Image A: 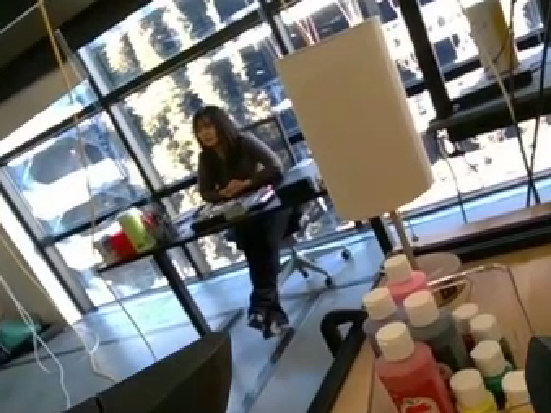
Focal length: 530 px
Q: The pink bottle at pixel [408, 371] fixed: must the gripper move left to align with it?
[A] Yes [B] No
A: B
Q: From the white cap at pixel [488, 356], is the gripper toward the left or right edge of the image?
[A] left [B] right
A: A
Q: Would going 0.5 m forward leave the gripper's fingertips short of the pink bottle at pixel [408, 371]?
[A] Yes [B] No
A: B
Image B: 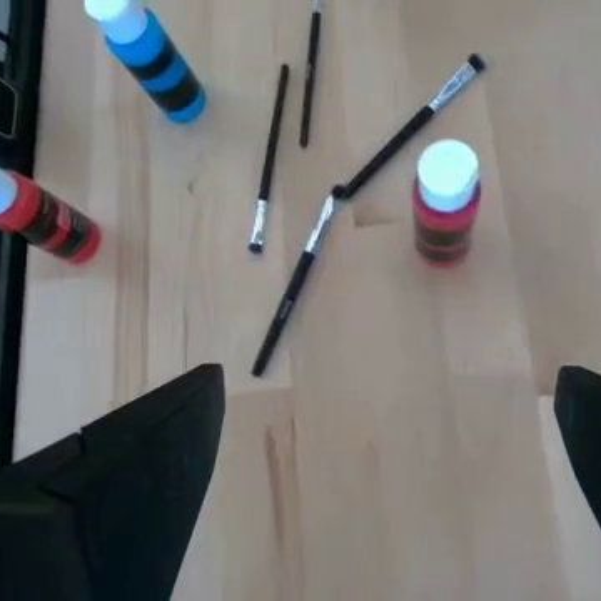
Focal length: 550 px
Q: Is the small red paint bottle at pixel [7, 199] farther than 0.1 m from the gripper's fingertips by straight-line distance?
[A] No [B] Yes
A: B
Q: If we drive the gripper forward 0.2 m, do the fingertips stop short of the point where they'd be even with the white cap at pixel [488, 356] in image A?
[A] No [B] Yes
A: B
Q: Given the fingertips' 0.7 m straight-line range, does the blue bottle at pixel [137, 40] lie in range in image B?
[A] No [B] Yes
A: B
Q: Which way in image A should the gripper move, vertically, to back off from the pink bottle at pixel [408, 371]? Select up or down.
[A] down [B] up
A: B
